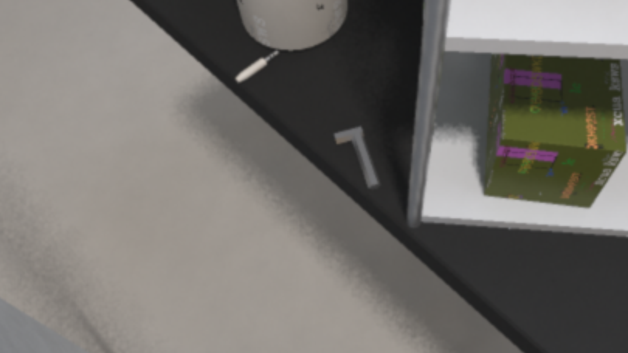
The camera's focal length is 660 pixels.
Let me know the depth of the box at 554,127.
~14.6 inches.

Taking 30 inches as the threshold, is the hex key at 362,154 beyond it from the camera? True or false?
False.

Please compute the straight-line distance between the box at 554,127 and the hex key at 362,154.
~5.5 inches.

I need to know: is the spot at pixel 478,106 nearer the camera than the spot at pixel 503,81 is? True or false?
False.

In the actual world, the spot at pixel 503,81 is how far from the spot at pixel 478,106?
~3.1 inches.

